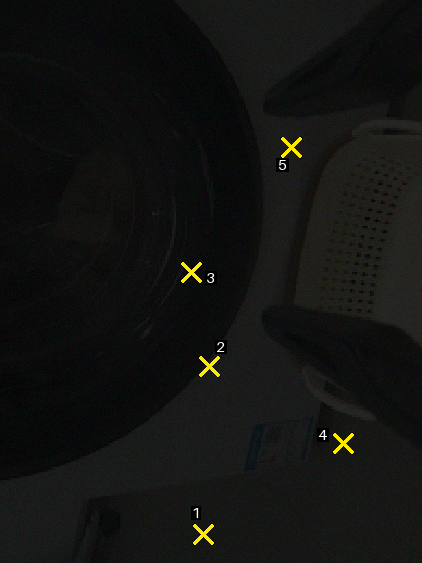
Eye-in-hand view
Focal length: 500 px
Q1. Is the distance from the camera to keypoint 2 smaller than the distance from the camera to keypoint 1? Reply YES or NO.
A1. YES.

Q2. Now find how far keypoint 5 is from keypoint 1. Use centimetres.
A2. 78.2 centimeters.

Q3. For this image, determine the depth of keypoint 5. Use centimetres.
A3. 55.6 centimeters.

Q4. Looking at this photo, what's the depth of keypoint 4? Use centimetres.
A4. 70.7 centimeters.

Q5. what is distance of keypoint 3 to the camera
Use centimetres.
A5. 51.0 centimeters.

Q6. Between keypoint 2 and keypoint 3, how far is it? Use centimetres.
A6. 12.9 centimeters.

